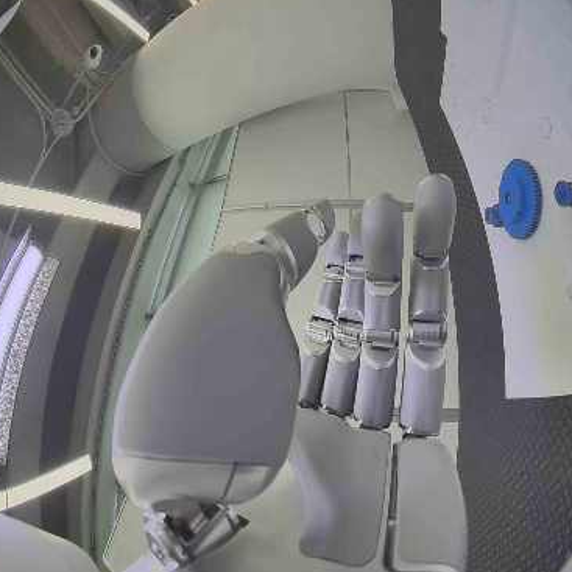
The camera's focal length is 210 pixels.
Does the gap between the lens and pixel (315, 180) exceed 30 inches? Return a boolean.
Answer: True
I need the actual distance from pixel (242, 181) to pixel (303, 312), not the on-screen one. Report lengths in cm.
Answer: Approximately 90.0 centimetres.
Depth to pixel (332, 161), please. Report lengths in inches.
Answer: Approximately 47.7 inches.
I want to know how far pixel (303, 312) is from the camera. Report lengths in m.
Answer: Approximately 0.963 metres.
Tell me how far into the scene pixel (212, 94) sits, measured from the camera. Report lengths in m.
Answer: Approximately 1.103 metres.
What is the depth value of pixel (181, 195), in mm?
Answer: Approximately 1853 millimetres.
